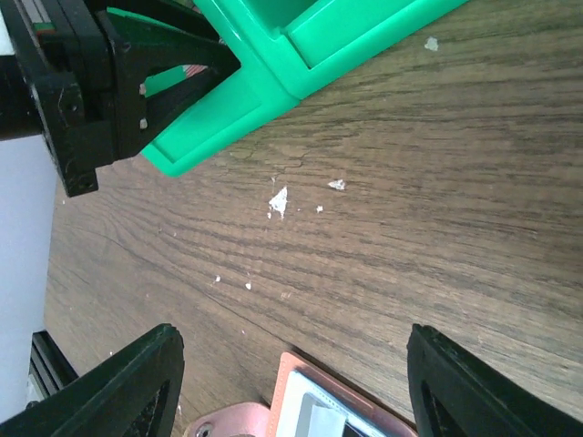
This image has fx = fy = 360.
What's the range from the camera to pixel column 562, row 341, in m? The camera is 0.117 m from pixel column 562, row 341.
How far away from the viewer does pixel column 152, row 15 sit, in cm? The depth is 17.3 cm.
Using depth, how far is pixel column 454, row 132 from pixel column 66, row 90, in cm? The distance is about 14.3 cm.
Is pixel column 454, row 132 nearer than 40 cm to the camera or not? Yes
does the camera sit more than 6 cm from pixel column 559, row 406 Yes
